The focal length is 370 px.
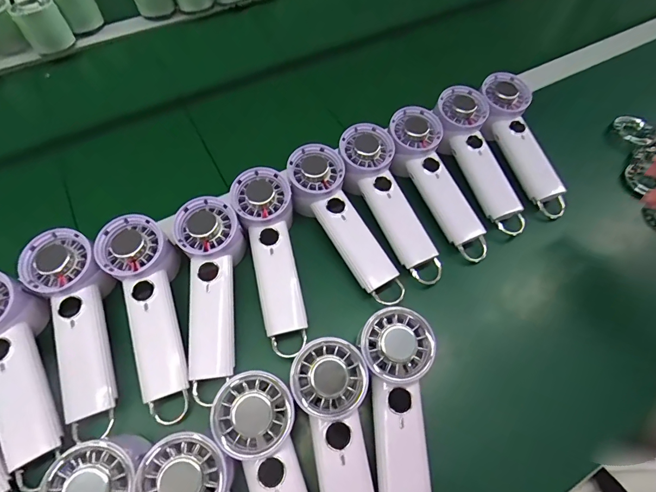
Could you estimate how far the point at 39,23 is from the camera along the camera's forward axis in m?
0.56

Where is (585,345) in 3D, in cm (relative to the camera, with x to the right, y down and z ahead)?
(29.6, 11.4, 43.0)

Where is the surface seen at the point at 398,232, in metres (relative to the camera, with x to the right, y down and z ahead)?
(0.079, -0.015, 0.416)

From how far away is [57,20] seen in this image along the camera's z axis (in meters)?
0.58

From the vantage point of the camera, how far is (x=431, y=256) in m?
0.40

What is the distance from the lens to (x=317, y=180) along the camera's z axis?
0.41m

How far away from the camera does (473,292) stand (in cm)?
42.8

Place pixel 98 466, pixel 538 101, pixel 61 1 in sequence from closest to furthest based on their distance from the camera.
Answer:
1. pixel 98 466
2. pixel 61 1
3. pixel 538 101

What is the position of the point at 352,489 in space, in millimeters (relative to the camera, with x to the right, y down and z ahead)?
(20, 195, 298)

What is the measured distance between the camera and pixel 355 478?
30.1 cm

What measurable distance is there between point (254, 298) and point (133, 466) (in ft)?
0.55

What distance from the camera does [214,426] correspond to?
0.28 m

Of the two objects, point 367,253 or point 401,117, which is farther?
point 401,117

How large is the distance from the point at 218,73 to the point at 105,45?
188 millimetres

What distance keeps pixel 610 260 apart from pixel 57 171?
0.91 metres

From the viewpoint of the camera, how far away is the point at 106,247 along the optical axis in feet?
1.18

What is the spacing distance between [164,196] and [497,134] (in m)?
0.59

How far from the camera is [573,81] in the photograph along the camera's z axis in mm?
678

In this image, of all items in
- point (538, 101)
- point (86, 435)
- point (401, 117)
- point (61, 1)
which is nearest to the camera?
point (86, 435)

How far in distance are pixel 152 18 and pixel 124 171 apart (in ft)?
0.89

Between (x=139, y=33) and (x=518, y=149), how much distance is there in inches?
24.58

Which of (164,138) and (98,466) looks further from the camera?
(164,138)

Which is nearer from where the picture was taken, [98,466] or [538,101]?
[98,466]
